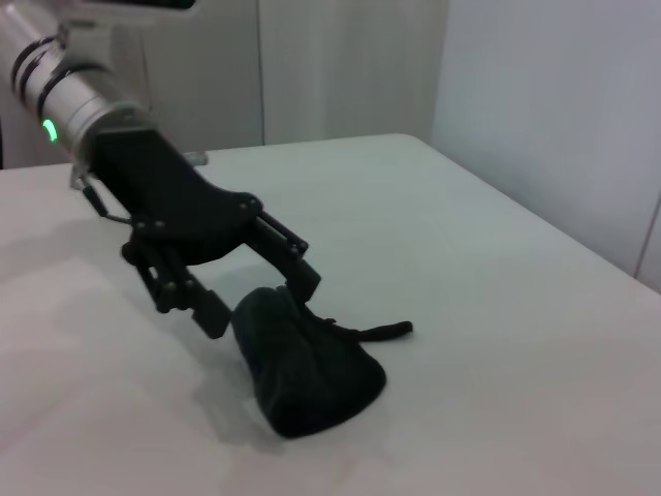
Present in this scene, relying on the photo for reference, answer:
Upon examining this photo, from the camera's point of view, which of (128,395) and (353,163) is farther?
(353,163)

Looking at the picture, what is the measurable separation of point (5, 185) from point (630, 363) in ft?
1.995

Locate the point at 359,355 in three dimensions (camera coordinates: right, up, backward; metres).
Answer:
(0.015, -0.073, -0.428)

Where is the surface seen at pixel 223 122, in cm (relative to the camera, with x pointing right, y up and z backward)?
(-35.1, 39.3, -193.3)

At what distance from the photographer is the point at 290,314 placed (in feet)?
1.465

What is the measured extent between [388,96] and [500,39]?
1.795 ft

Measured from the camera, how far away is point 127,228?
589 mm

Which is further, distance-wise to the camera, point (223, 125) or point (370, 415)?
point (223, 125)

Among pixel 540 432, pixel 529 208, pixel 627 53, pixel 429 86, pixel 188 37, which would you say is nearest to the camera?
pixel 540 432

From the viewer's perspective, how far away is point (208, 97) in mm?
1885

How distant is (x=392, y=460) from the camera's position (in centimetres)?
35.9

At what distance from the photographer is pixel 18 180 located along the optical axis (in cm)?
66.6

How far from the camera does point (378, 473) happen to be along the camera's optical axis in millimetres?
350

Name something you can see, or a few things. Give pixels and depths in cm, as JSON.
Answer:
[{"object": "soft black cloth rag", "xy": [305, 362], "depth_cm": 41.1}]

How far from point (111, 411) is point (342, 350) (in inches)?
5.94

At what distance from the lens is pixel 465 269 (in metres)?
0.558

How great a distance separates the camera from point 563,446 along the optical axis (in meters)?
0.378

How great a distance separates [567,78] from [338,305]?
0.354 metres
